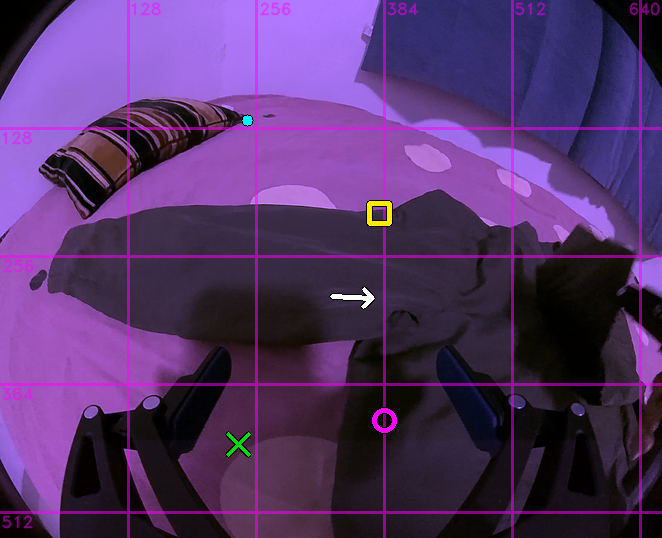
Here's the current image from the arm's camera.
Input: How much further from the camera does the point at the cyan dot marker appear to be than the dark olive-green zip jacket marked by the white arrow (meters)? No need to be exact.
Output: 0.29 metres
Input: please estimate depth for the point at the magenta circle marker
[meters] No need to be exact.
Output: 0.14 metres
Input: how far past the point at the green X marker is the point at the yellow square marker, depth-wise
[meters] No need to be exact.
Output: 0.15 metres
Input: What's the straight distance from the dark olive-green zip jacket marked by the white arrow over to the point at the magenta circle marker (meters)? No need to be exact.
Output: 0.08 metres
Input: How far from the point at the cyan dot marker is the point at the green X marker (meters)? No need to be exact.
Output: 0.59 metres
